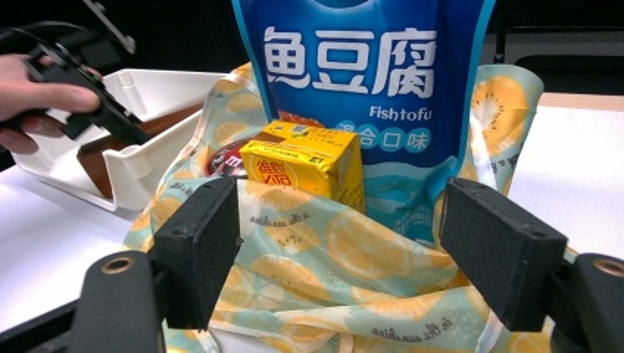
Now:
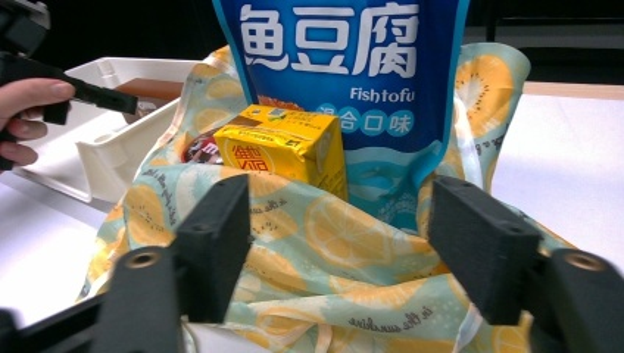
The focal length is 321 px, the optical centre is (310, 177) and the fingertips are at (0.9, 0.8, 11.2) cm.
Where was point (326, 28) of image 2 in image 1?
[347, 50]
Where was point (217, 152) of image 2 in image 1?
[239, 165]
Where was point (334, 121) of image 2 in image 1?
[355, 138]
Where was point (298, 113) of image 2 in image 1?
[319, 130]
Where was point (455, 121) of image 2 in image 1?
[471, 139]
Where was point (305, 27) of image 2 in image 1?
[326, 48]
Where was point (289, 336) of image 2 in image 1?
[313, 344]
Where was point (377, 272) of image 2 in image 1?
[397, 284]
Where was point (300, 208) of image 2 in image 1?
[323, 222]
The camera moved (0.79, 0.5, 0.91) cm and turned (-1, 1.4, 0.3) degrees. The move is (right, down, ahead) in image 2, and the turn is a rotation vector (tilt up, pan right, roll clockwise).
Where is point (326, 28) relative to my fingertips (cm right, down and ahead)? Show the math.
Same point in image 1: (347, 50)
Lens distortion: small
Without the rotation = (347, 50) rotated by (1, -1.4, -0.3) degrees = (339, 44)
Disparity in y = 44 - 28 = 16 px
Pixels from centre = 44 - 177 = -133 px
Depth = (focal length * move down - pixels from centre * move ahead) / disparity = (321 * 0.5 - (-133) * 0.91) / 16 = (160.5 - (-121.03)) / 16 = 281.53 / 16 = 17.6 cm
Right of the camera = (x - centre x) * depth / focal length = (326 - 310) * 17.6 / 321 = 0.9 cm
Down from the camera = (y - centre y) * depth / focal length = (28 - 177) * 17.6 / 321 = -8.2 cm
From the fingertips = (right, down, depth) - fingertips = (0.9, -8.2, 17.6) - (0.9, 0.8, 11.2) = (0.0, -9.0, 6.4) cm
Would closing now pinch that exact spot? no
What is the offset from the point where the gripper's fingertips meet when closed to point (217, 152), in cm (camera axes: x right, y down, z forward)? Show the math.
Same point in image 1: (239, 165)
Lens distortion: small
Without the rotation = (239, 165) rotated by (1, -1.4, -0.3) degrees = (231, 160)
Disparity in x = 231 - 217 = 14 px
Pixels from centre = 231 - 310 = -79 px
Depth = (focal length * move right - pixels from centre * move ahead) / disparity = (321 * 0.79 - (-79) * 0.91) / 14 = (253.59 - (-71.89)) / 14 = 325.48 / 14 = 23.2 cm
Right of the camera = (x - centre x) * depth / focal length = (217 - 310) * 23.2 / 321 = -6.7 cm
Down from the camera = (y - centre y) * depth / focal length = (152 - 177) * 23.2 / 321 = -1.8 cm
From the fingertips = (right, down, depth) - fingertips = (-6.7, -1.8, 23.2) - (0.9, 0.8, 11.2) = (-7.6, -2.6, 12.0) cm
Would closing now pinch that exact spot? no
